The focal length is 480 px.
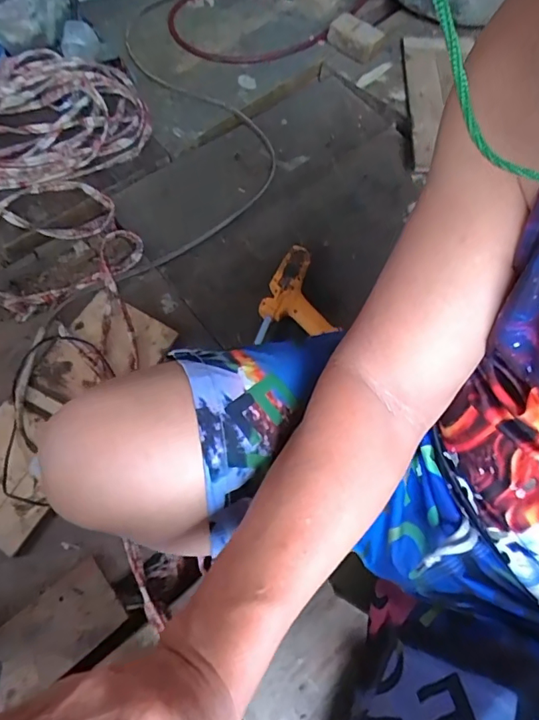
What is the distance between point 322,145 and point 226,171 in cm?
21.1

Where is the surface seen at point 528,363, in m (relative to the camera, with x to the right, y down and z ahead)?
(0.153, 0.002, 0.292)

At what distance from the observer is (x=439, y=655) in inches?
14.65

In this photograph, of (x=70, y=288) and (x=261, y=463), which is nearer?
(x=261, y=463)

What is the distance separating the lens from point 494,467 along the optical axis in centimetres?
34.6

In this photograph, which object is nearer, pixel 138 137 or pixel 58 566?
pixel 58 566

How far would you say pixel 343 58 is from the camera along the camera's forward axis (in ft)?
3.667

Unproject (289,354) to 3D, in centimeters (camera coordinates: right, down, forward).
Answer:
(1.6, -0.6, 41.3)

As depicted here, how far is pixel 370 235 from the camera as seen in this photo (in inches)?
37.04

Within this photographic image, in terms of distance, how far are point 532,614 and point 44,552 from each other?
61.8 cm

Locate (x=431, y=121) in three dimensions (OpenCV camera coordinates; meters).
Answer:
(0.342, -0.502, 1.011)

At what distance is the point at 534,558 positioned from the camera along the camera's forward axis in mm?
340

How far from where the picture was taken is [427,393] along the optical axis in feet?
1.077

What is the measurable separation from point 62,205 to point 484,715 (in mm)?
945

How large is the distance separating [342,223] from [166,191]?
0.360 metres

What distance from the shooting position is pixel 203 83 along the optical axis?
40.78 inches

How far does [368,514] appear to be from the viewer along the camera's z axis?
12.65 inches

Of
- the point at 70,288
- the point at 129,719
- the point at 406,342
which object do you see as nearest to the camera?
the point at 129,719

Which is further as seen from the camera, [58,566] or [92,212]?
[92,212]

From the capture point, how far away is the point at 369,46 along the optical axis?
1084 mm

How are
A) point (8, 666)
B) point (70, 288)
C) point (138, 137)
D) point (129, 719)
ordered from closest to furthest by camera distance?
1. point (129, 719)
2. point (8, 666)
3. point (70, 288)
4. point (138, 137)

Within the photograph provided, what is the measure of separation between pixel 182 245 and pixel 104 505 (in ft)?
2.141

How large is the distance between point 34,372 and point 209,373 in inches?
21.20
